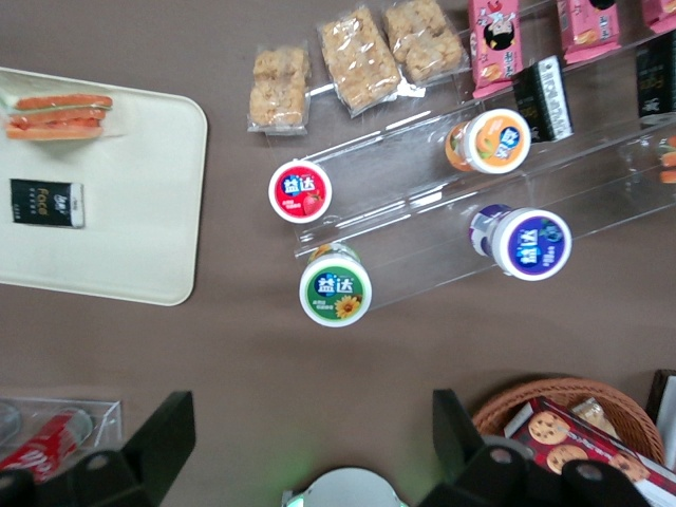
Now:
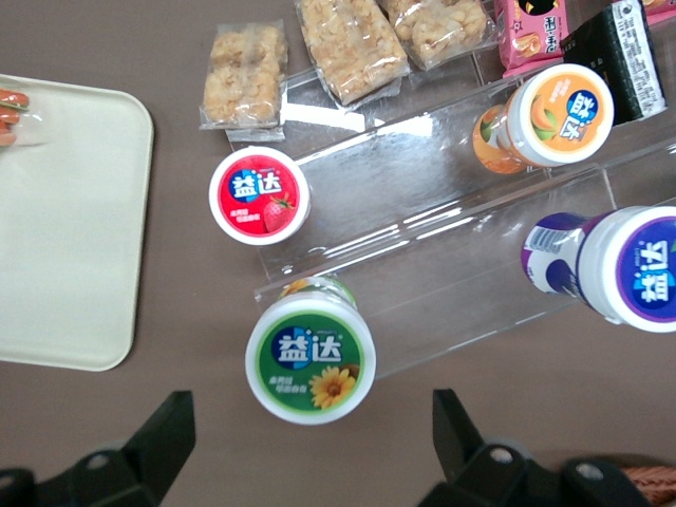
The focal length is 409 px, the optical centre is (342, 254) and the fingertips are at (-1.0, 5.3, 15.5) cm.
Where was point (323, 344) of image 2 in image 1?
[343, 283]
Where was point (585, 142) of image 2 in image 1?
[511, 160]
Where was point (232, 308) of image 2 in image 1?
[267, 262]
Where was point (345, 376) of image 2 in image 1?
[354, 301]
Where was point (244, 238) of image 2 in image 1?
[290, 218]
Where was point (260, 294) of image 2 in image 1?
[298, 253]
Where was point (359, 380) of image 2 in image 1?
[362, 304]
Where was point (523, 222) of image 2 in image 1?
[472, 209]
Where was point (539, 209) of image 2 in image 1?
[483, 201]
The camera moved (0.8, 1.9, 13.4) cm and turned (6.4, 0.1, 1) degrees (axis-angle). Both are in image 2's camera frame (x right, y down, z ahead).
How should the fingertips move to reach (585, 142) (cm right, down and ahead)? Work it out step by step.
Match in image 1: (511, 160)
Lens distortion: small
Without the rotation = (511, 160) rotated by (-6.4, -0.1, -1) degrees = (506, 204)
Disparity in x = 506 - 585 = -79 px
Pixels from centre = 506 - 342 = 164 px
Depth = (focal length * move right - pixels from centre * move ahead) / disparity = (409 * 0.8 - 164 * 13.4) / (-79) = (327.2 - 2197.6) / (-79) = -1870.4 / (-79) = 23.7 cm
Right of the camera: about 14.3 cm
Down from the camera: about -6.6 cm
From the fingertips = (right, down, depth) - fingertips = (14.3, -6.6, 23.7) - (-1.0, 5.3, 15.5) = (15.3, -11.9, 8.2) cm
Between the fingers? no
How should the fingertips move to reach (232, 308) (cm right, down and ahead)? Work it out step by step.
Match in image 1: (267, 262)
Lens distortion: small
Without the rotation = (267, 262) rotated by (-6.4, -0.1, -1) degrees = (266, 309)
Disparity in x = 266 - 232 = 34 px
Pixels from centre = 266 - 342 = -76 px
Depth = (focal length * move right - pixels from centre * move ahead) / disparity = (409 * 0.8 - (-76) * 13.4) / 34 = (327.2 - (-1018.4)) / 34 = 1345.6 / 34 = 39.6 cm
Right of the camera: about -10.7 cm
Down from the camera: about 5.4 cm
From the fingertips = (right, down, depth) - fingertips = (-10.7, 5.4, 39.6) - (-1.0, 5.3, 15.5) = (-9.7, 0.1, 24.1) cm
Between the fingers? no
